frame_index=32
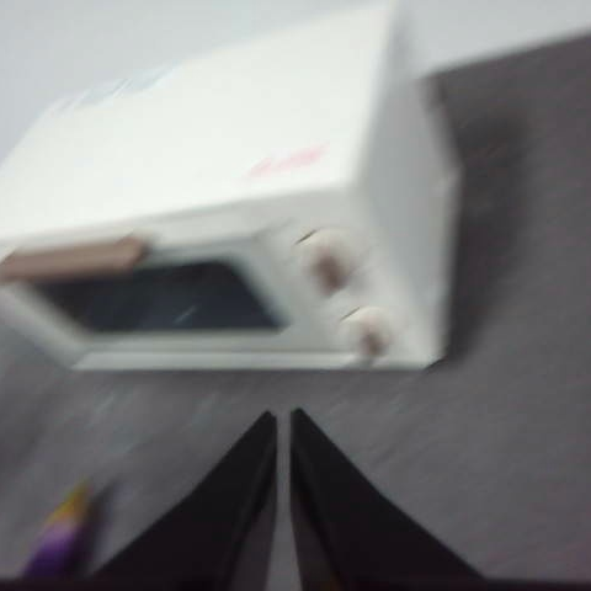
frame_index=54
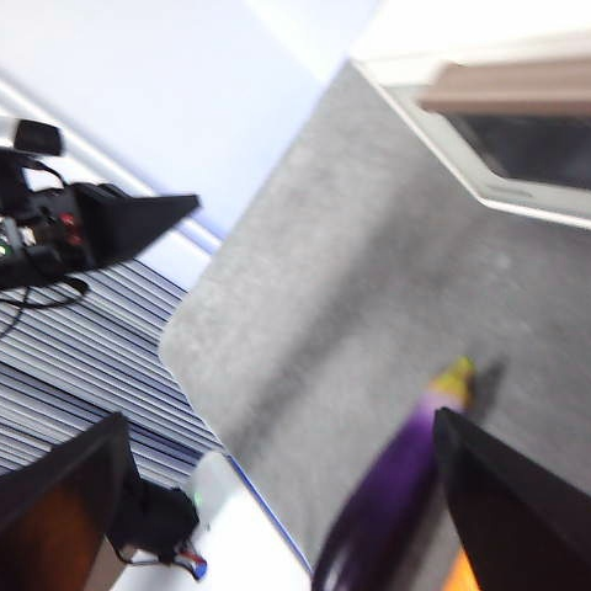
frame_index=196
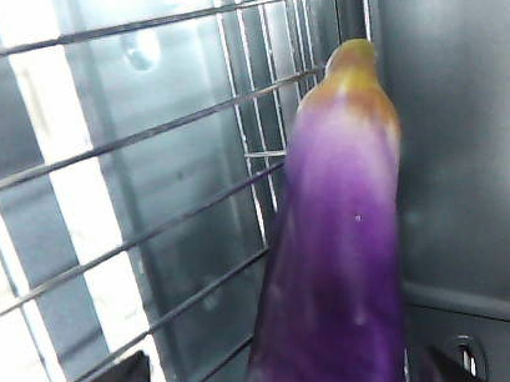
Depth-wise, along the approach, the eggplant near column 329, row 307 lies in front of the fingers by thirteen millimetres.
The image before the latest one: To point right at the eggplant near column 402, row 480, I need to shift eighty-four millimetres right and one hundred eighty-nine millimetres down.
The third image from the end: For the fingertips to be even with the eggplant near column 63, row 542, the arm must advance two hundred thirty-three millimetres.
